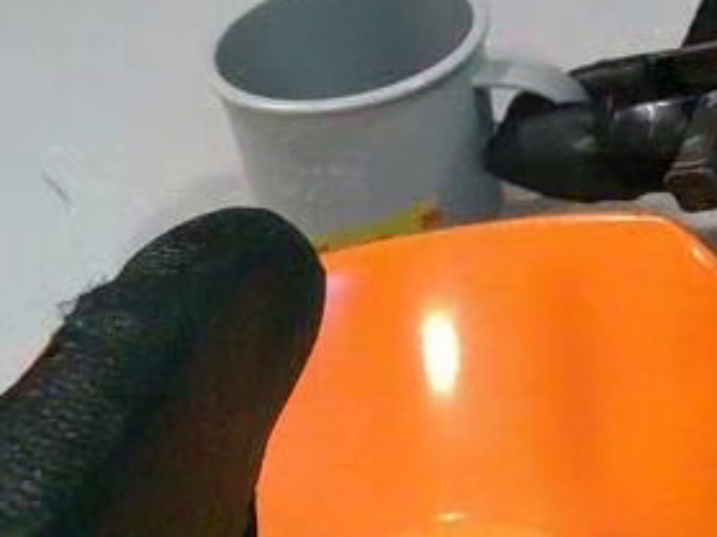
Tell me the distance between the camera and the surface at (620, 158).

Around 275 mm.

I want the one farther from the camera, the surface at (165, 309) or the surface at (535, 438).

I'd go with the surface at (535, 438).

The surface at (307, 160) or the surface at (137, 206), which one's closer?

Should be the surface at (307, 160).

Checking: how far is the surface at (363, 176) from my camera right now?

Around 309 mm.

